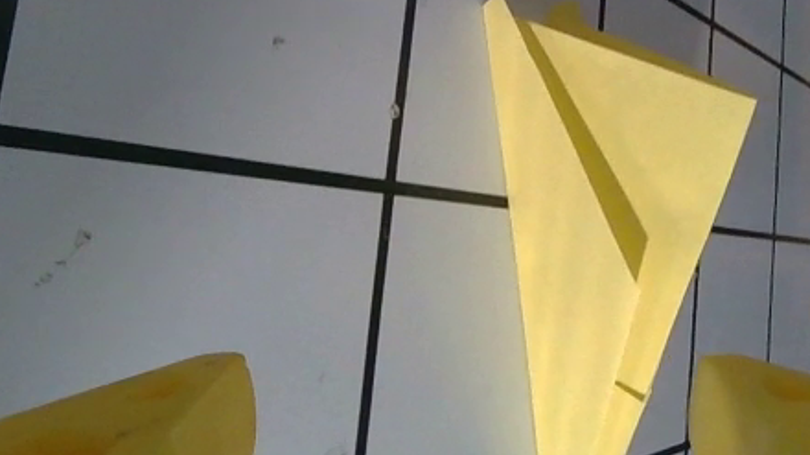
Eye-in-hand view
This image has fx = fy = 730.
Tell me the sideways offset of the plane at (601, 231) relative to the end effector. In millimeters, please. Answer: right by 42 millimeters
How far ahead of the fingertips is the plane at (601, 231), measured along the gripper's pointing direction (millimeters)? Answer: 118 millimeters
